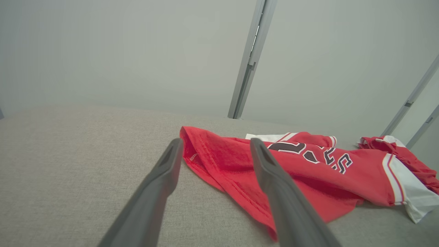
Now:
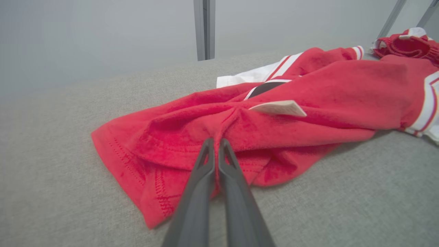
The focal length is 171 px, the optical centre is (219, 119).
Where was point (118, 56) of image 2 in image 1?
[173, 97]
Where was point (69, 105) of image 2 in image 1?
[154, 123]
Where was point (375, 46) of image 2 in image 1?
[360, 142]
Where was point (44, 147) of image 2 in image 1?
[144, 142]
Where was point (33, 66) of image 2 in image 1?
[115, 87]
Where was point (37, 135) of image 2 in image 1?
[138, 135]
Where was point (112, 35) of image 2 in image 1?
[175, 84]
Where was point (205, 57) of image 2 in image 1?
[233, 115]
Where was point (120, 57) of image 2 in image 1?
[174, 99]
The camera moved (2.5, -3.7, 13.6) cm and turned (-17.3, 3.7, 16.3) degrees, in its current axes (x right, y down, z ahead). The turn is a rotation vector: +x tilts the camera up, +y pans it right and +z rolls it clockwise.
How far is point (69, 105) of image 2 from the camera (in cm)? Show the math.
Match in image 1: (154, 123)
Lens distortion: too large to triangulate
Depth by eye: about 21.6 cm
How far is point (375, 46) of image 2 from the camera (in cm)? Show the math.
Match in image 1: (360, 142)
Lens distortion: too large to triangulate
Depth by eye: about 33.5 cm
